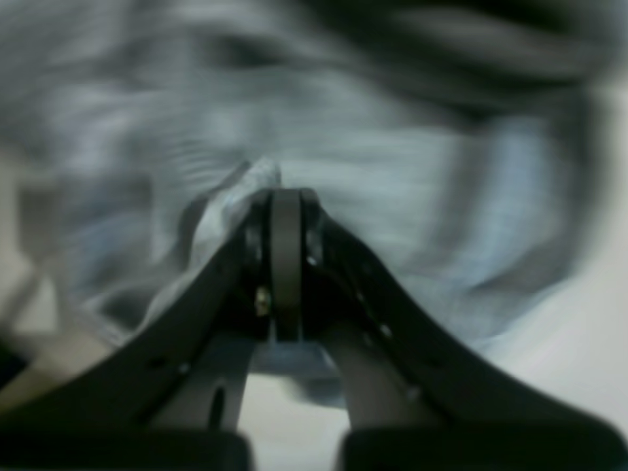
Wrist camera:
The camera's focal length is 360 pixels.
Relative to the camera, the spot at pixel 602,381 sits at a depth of 0.24 m.
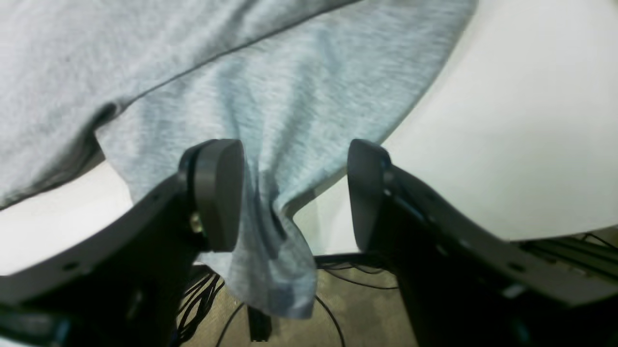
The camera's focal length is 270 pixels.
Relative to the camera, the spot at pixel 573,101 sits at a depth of 0.17 m.
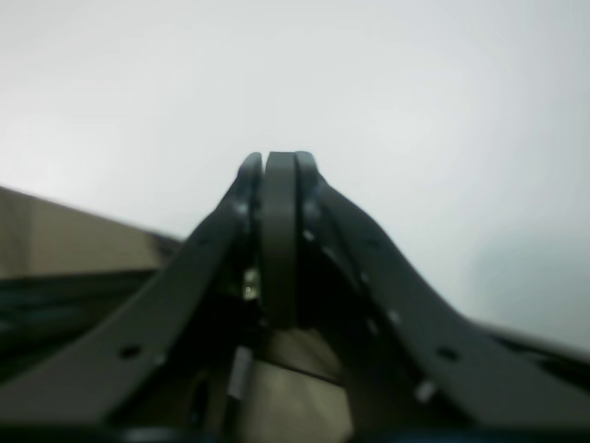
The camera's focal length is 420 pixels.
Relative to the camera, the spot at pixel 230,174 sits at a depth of 0.21 m.
